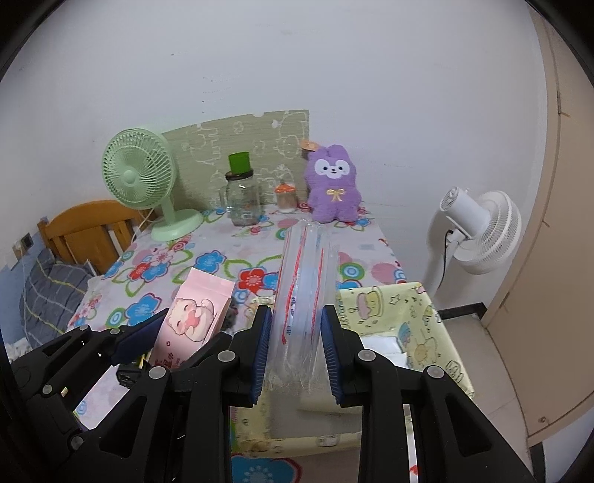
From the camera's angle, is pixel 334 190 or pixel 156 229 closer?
pixel 334 190

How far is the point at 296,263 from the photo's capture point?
0.444ft

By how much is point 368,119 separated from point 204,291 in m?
0.637

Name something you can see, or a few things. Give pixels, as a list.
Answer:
- clear zip bag (304, 297)

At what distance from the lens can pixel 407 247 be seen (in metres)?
0.789

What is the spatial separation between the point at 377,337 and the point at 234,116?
2.089 ft

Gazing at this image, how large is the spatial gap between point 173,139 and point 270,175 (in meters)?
0.335

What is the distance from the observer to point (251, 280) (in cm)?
41.3

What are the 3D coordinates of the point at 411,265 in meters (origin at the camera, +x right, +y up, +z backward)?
(0.470, -0.044, -0.840)

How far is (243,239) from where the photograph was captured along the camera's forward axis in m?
0.536

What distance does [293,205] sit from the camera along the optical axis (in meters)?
0.631

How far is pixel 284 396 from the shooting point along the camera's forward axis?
0.750 ft

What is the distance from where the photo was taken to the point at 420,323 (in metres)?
0.219

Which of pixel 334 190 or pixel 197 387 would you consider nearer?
pixel 197 387

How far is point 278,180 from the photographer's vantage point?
2.171 feet

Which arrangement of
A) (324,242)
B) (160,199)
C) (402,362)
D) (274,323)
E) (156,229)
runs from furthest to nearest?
(156,229)
(160,199)
(402,362)
(324,242)
(274,323)

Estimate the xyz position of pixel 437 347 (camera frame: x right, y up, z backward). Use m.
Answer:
(0.141, -0.092, -0.181)

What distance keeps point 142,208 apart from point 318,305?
1.879 feet
